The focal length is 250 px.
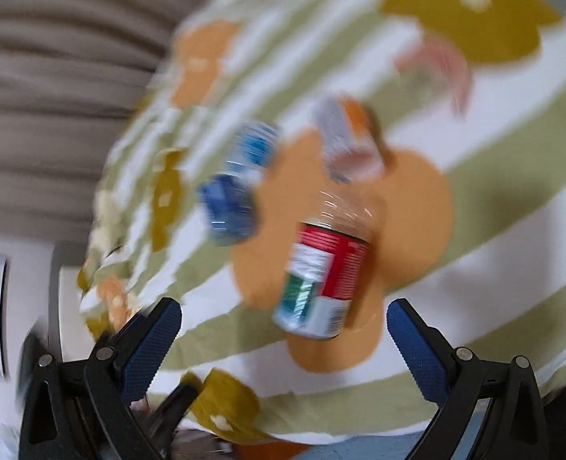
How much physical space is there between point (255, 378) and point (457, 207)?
1.050ft

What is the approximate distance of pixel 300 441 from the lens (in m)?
0.238

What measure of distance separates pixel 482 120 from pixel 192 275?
0.490m

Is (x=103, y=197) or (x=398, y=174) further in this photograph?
(x=103, y=197)

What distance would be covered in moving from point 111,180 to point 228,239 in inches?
25.99

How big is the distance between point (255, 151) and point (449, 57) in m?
0.274

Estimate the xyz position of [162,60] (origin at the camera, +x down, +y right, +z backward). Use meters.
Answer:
(-0.708, -0.502, -0.760)

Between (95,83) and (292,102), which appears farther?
(95,83)

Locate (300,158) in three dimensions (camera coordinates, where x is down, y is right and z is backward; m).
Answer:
(-0.087, 0.022, -0.294)

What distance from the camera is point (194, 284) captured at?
0.433 m

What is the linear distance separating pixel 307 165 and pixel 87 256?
1.081 metres

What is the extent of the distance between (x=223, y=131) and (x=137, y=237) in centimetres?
50.0

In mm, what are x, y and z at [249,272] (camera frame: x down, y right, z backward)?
(58, -45, -330)

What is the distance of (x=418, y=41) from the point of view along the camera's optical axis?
0.196 m

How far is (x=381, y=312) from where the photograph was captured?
0.683ft

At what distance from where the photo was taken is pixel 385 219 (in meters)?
0.218

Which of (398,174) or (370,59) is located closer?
(398,174)

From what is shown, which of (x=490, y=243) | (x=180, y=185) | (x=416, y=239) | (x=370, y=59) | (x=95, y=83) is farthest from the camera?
(x=95, y=83)

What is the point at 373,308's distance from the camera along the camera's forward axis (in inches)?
8.42

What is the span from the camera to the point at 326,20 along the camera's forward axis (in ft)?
0.942

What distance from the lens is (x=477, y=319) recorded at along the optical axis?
0.149 m

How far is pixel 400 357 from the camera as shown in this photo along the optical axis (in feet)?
0.617

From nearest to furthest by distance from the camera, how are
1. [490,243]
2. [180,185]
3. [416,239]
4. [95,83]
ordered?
[490,243]
[416,239]
[180,185]
[95,83]
